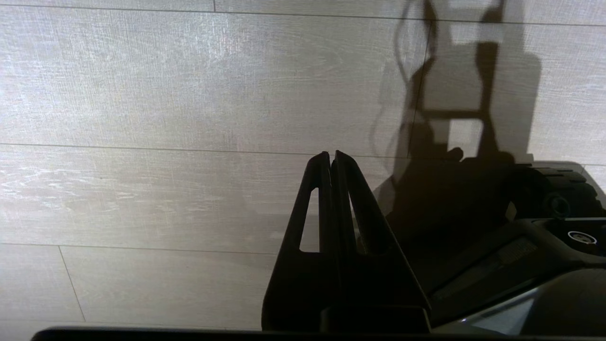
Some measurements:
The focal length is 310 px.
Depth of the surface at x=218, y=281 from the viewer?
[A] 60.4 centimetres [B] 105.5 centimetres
[A] 60.4 centimetres

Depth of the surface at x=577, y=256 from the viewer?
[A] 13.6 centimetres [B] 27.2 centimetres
[B] 27.2 centimetres

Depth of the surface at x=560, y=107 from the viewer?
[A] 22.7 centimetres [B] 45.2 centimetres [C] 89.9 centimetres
[B] 45.2 centimetres

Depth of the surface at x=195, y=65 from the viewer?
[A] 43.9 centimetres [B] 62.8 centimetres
[A] 43.9 centimetres

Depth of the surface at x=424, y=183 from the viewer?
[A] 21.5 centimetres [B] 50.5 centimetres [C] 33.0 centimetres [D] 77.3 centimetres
[B] 50.5 centimetres

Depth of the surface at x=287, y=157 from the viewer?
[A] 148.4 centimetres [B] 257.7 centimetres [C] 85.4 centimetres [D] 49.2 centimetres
[D] 49.2 centimetres

